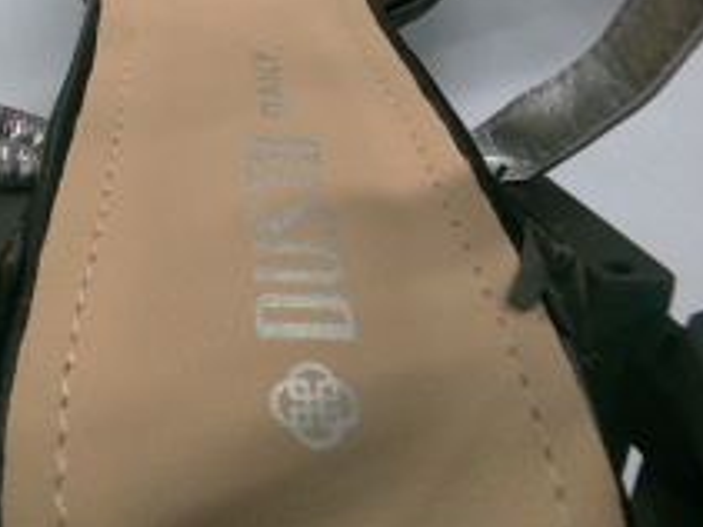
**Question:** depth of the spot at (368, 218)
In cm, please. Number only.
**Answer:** 9

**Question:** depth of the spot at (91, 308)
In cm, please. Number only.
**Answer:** 7

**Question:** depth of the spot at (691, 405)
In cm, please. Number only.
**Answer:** 7

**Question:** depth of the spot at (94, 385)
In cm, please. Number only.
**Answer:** 7

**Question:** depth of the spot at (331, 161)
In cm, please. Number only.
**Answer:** 9

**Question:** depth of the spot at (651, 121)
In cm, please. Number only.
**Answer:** 20

